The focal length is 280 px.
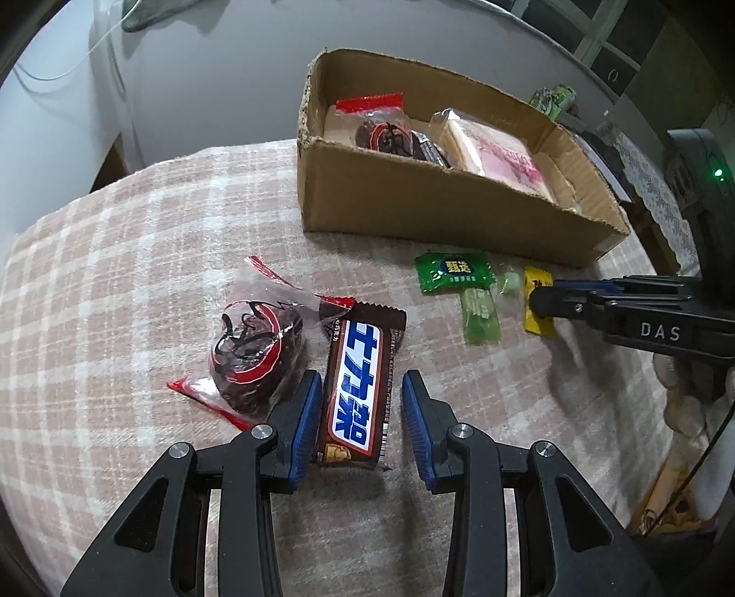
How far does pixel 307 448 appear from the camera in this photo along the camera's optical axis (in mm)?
82

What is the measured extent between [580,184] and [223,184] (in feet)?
1.027

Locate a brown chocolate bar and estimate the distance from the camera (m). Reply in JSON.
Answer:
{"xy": [356, 368], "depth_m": 0.111}

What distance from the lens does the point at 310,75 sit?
0.130 metres

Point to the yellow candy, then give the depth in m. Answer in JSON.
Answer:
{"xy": [538, 278], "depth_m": 0.168}

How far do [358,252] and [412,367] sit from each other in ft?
0.228

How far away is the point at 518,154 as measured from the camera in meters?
0.177

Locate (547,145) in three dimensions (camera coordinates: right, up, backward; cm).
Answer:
(21.0, 18.2, -23.1)

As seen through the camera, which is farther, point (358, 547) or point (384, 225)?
point (384, 225)

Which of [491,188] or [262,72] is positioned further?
[262,72]

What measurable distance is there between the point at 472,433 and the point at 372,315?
2.70 inches

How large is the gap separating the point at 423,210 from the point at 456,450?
4.46 inches

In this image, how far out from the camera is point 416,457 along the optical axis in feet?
0.272

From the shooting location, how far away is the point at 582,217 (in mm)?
127

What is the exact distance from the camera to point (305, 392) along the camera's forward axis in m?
0.101

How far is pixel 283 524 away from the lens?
0.094 meters

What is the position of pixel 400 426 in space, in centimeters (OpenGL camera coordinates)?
(1.8, -5.7, -12.4)

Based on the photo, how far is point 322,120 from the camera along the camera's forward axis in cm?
18.7

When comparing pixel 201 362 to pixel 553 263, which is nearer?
pixel 201 362
